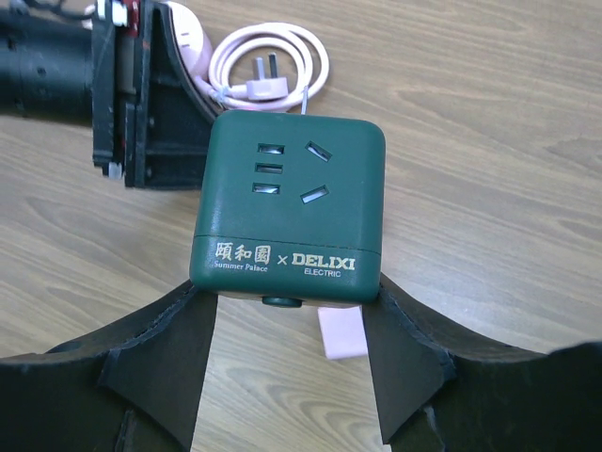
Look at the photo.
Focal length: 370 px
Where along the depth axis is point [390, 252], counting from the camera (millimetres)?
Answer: about 308 millimetres
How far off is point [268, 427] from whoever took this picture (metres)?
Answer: about 0.293 metres
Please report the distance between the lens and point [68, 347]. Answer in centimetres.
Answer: about 7.6 centimetres
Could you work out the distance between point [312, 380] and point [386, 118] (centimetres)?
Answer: about 23.3 centimetres
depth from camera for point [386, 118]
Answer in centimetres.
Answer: about 33.3 centimetres
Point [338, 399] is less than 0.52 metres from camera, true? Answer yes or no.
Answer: yes
